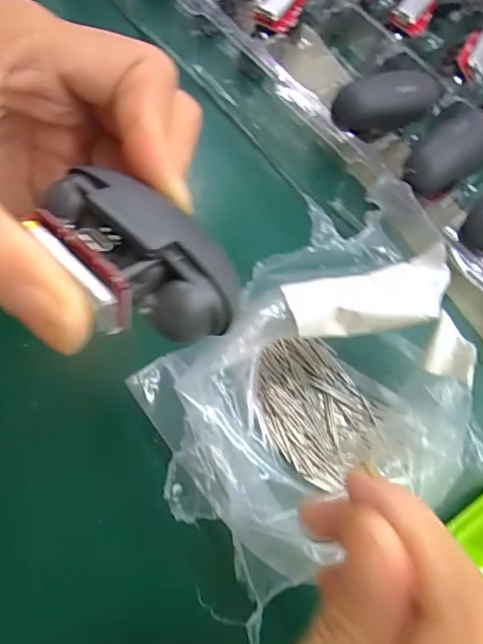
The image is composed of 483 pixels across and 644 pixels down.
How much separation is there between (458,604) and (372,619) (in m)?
0.019

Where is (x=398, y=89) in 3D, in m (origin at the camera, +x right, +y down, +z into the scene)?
(0.078, -0.116, 0.252)

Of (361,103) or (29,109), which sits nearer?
(29,109)

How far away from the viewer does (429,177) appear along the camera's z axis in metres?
0.241

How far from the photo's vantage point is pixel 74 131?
0.167m

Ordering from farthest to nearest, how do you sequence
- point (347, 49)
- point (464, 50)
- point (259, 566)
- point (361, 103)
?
1. point (347, 49)
2. point (464, 50)
3. point (361, 103)
4. point (259, 566)

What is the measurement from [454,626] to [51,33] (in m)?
0.170

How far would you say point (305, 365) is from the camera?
0.771 ft

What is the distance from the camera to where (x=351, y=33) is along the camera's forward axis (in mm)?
319

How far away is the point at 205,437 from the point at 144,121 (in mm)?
118

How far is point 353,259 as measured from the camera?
20.7 cm

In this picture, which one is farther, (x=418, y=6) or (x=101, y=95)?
(x=418, y=6)

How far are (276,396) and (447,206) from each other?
0.145m

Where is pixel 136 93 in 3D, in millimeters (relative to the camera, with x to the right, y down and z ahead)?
(-29, -64, 142)

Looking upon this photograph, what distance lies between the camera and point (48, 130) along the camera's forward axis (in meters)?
0.165

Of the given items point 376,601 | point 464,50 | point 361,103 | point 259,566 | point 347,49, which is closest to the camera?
point 376,601

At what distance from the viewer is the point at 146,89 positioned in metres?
0.142

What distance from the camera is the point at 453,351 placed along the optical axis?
0.192 meters

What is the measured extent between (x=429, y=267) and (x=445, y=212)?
96 millimetres

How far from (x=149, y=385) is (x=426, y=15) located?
277 mm

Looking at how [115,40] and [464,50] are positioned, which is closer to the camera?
[115,40]

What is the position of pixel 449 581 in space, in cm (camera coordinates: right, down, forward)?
(4.1, 5.1, 10.0)

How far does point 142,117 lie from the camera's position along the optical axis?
0.142 meters
